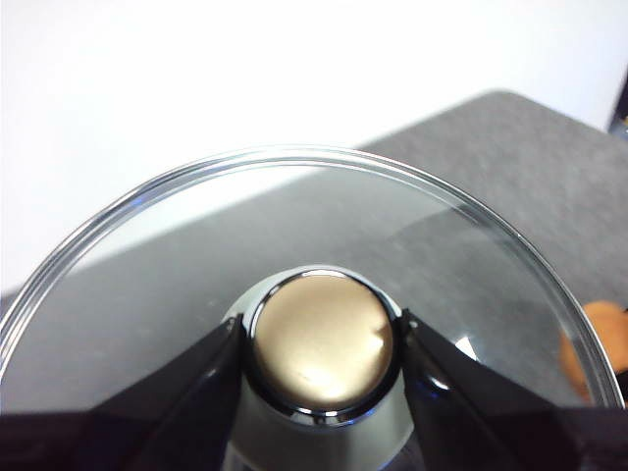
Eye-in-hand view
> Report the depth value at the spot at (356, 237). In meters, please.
0.747 m
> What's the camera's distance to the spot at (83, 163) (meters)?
0.651 m
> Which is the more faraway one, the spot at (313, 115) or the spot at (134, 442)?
the spot at (313, 115)
